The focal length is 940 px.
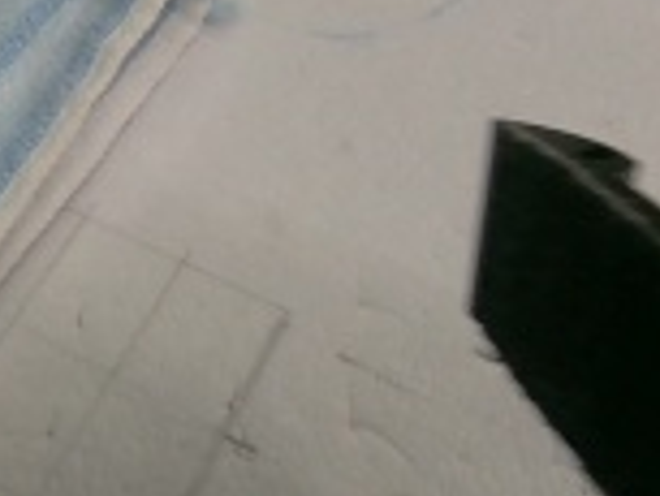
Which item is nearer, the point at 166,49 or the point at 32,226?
the point at 32,226

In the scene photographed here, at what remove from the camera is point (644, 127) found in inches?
7.62

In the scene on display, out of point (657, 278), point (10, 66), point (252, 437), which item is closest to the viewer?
point (657, 278)

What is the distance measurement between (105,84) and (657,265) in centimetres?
12.3

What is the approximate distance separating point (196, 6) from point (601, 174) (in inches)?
4.77

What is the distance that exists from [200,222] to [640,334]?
0.094 m

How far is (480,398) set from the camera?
15.9 cm

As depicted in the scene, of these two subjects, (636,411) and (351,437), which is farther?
(351,437)

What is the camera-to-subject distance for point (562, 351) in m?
0.098

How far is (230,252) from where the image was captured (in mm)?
165

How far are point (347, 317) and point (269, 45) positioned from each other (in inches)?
2.45

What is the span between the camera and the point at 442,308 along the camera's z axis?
0.546ft

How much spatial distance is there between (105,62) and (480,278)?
4.01 inches

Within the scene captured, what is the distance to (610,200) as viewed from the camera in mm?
91

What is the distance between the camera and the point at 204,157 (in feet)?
0.575

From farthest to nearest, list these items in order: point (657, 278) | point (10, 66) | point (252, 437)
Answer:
point (10, 66) → point (252, 437) → point (657, 278)

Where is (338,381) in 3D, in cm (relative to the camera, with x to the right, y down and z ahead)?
(0.0, 2.1, 15.6)

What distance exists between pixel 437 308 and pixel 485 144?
0.037 meters

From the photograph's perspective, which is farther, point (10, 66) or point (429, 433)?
point (10, 66)

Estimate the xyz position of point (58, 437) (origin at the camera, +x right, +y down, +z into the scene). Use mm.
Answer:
(-42, 30, 143)

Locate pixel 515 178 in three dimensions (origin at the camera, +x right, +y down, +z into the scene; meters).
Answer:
(0.018, -0.007, 0.104)

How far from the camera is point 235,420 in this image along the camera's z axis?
0.492 feet

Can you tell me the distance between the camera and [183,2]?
0.642 feet
